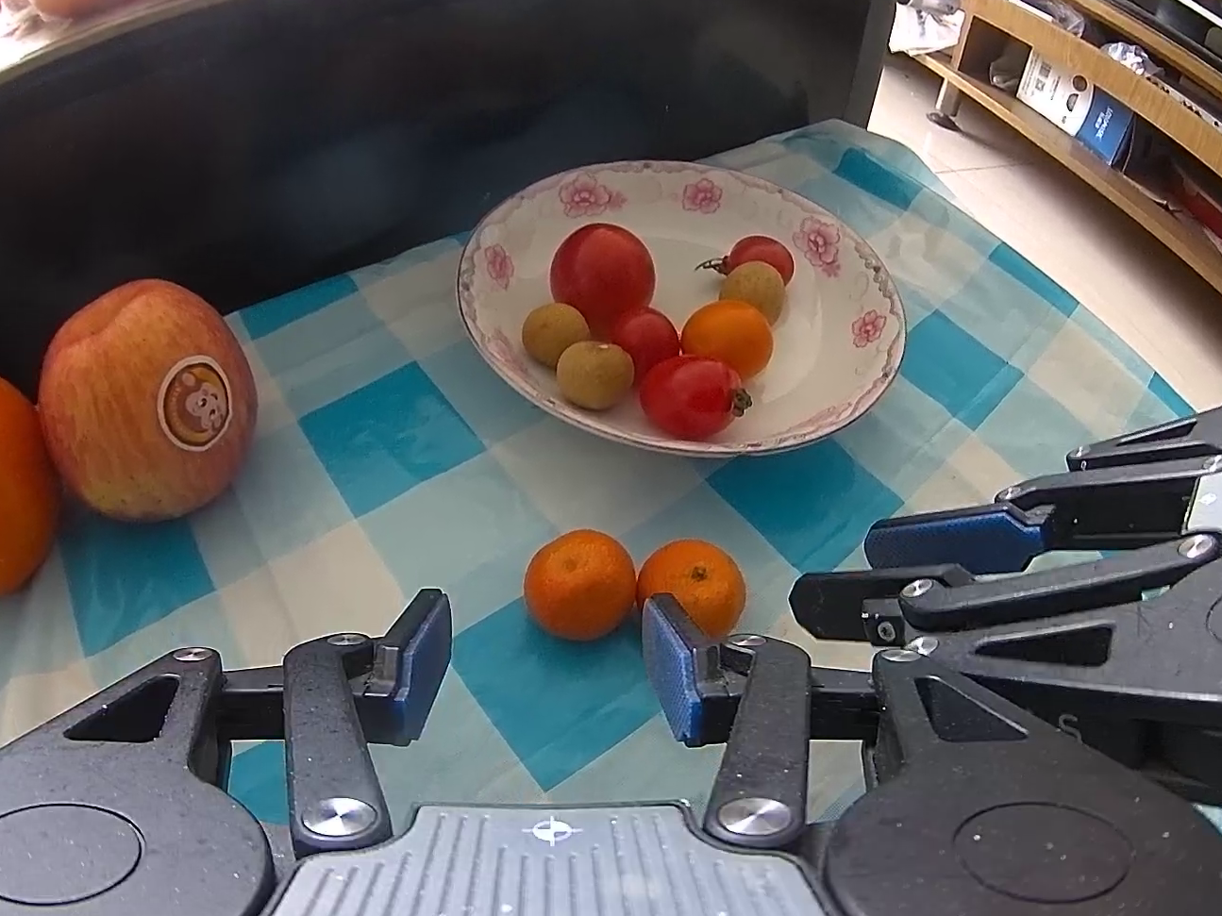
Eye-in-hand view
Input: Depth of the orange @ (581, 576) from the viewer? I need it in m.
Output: 0.193 metres
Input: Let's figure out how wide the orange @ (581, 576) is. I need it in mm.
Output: 31 millimetres
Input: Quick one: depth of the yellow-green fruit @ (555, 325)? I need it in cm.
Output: 25.1 centimetres
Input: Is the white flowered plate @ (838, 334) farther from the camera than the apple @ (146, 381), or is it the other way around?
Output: the white flowered plate
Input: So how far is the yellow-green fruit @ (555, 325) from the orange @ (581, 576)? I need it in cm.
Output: 9.8 centimetres
